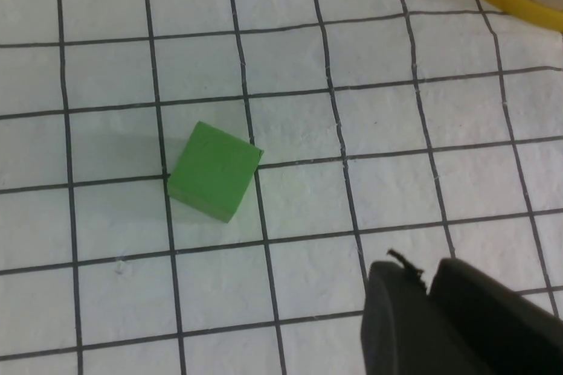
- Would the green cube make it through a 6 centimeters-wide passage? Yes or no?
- Yes
